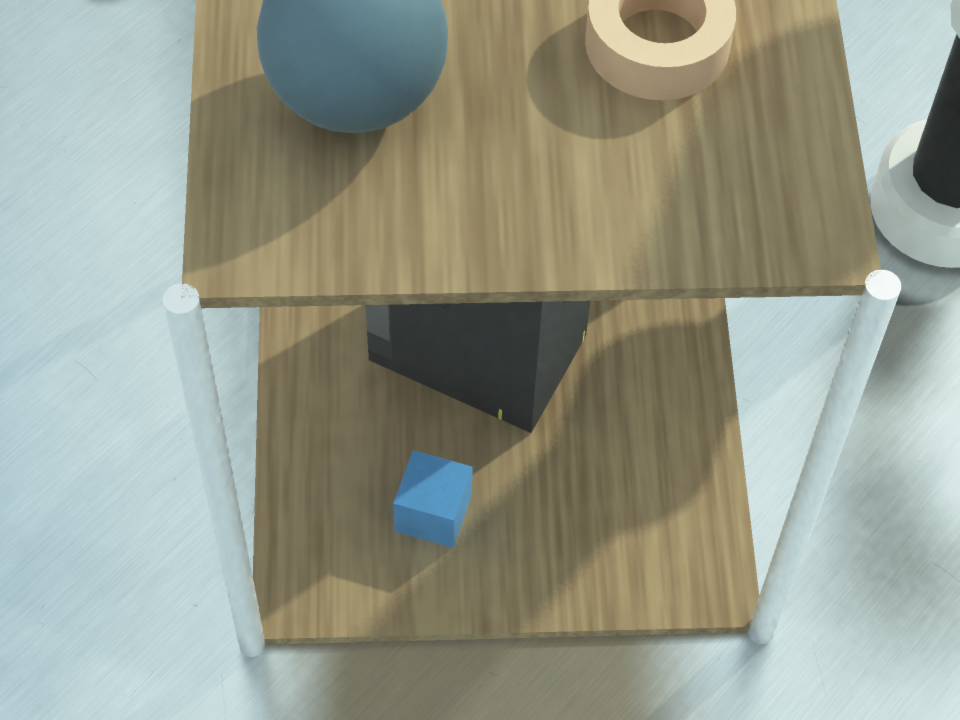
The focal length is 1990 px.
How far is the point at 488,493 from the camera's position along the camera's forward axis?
3.200ft

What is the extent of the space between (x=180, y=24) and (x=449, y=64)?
0.437m

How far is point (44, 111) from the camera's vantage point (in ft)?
3.604

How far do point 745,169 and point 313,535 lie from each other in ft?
1.121

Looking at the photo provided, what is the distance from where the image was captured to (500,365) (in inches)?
37.47

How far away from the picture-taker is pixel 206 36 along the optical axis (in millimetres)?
738

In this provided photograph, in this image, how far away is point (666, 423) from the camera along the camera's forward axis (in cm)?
99.7

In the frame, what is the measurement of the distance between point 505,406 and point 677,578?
119mm

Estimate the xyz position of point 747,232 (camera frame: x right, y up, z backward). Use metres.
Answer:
(0.094, 0.045, -0.697)

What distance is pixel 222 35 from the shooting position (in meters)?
0.739

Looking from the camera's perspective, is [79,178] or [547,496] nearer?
[547,496]

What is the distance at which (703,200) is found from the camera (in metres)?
0.704

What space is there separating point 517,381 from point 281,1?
0.324m

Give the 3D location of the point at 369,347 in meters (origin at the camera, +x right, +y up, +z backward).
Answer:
(-0.055, 0.006, -1.001)

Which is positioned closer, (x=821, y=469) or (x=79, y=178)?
(x=821, y=469)

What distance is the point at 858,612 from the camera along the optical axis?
95.4 cm

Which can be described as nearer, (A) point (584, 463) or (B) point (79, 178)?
(A) point (584, 463)
